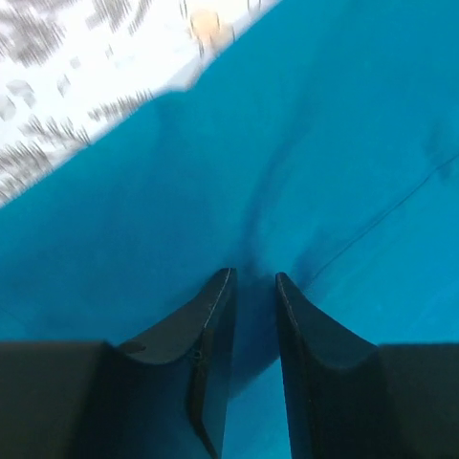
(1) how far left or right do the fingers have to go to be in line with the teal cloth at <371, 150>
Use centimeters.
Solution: 5.1 centimeters right
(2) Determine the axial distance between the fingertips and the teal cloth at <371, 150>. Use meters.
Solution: 0.049 meters
